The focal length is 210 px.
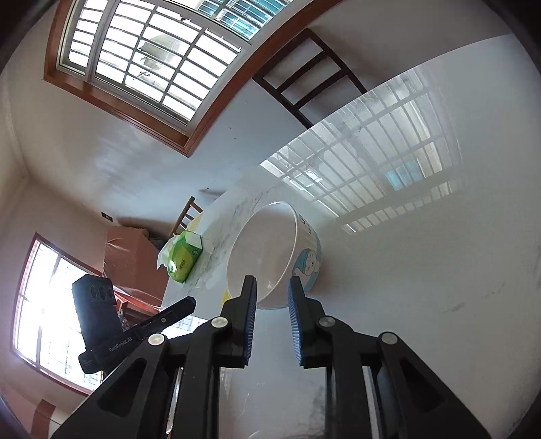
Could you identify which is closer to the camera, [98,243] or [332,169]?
[332,169]

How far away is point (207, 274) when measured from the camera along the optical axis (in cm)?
45.3

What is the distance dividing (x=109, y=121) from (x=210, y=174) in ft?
2.867

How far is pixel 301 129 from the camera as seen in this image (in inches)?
37.30

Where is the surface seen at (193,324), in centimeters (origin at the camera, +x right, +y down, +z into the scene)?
(-16.4, 20.6, 39.4)

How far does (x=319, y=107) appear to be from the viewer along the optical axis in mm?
825

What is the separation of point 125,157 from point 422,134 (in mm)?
1748

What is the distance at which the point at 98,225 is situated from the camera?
91.96 inches

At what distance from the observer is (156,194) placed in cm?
162.6

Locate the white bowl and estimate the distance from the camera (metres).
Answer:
[271, 250], 0.248 metres

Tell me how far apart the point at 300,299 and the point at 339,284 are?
10.2 cm

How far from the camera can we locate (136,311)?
2.345 meters

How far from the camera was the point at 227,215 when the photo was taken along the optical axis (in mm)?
511

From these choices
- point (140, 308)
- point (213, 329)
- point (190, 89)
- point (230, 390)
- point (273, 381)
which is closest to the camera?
point (213, 329)

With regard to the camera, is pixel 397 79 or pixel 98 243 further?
pixel 98 243

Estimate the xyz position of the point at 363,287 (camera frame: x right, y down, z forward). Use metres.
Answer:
(0.081, 0.051, 0.163)

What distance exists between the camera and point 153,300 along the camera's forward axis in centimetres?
206.3

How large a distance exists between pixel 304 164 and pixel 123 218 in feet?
8.663
